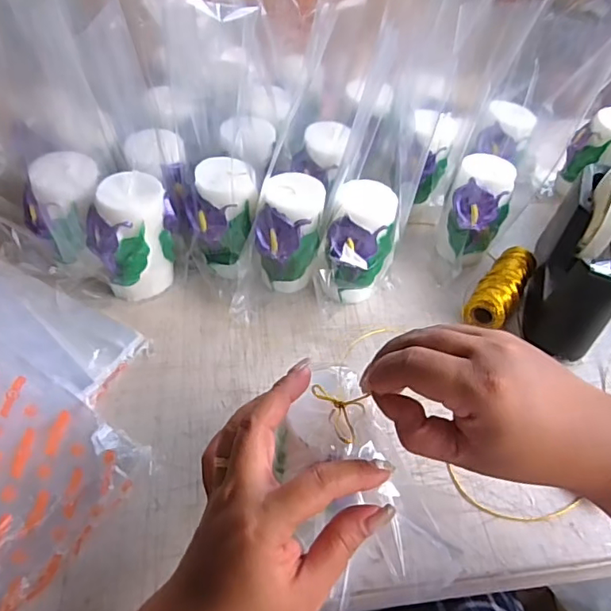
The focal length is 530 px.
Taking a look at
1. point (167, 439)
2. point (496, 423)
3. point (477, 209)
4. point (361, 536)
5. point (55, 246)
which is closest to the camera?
point (496, 423)

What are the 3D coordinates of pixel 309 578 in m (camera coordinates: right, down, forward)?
(0.002, 0.131, 0.254)

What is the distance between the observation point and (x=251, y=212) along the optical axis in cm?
46.4

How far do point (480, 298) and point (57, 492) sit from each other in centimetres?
38.1

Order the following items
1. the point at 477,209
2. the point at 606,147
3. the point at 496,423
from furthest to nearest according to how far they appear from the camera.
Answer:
the point at 606,147
the point at 477,209
the point at 496,423

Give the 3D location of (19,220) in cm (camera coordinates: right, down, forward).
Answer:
(-25.2, -7.5, 46.4)

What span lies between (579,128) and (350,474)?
56.0cm

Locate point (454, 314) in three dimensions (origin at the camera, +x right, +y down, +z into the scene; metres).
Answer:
(0.144, 0.009, 0.510)

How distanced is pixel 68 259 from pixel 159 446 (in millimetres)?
191

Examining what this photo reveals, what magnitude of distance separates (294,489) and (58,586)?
0.19 meters

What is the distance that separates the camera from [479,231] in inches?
20.36

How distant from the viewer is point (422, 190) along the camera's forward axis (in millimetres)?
572

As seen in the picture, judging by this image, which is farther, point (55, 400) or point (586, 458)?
point (55, 400)

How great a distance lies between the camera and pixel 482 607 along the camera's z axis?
19.29 inches

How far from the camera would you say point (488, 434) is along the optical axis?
0.784 ft

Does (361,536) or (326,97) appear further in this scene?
(326,97)

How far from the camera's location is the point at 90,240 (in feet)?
1.45

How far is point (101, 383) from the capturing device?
0.42 m

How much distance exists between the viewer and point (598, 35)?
47.6cm

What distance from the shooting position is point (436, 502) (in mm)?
387

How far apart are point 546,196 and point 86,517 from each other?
0.62m

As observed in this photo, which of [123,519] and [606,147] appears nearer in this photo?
[123,519]

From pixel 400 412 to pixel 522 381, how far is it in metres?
0.06
